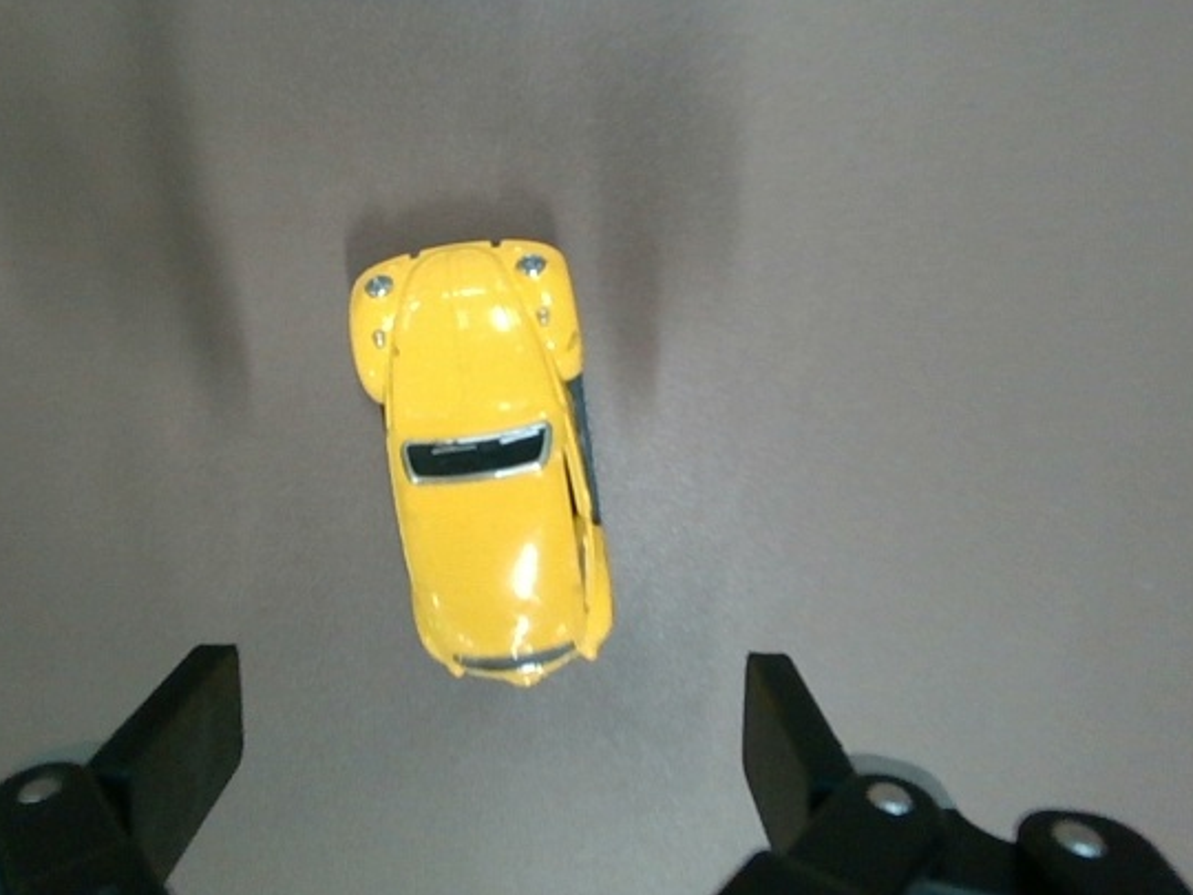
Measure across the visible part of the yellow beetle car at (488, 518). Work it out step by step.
True size: about 9.6 cm
Edges: (454, 244), (509, 680)
Size in pixels = sqrt((509 - 454)^2 + (680 - 244)^2) = 439 px
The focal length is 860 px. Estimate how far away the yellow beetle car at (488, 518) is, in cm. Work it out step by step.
Depth = focal length * true size / size in pixels = 860 * 9.6 / 439 = 18.8 cm
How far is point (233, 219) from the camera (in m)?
0.19
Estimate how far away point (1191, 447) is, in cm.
21.6
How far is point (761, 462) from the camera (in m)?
0.21
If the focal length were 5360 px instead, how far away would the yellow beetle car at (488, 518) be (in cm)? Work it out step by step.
Depth = focal length * true size / size in pixels = 5360 * 9.6 / 439 = 117.2 cm
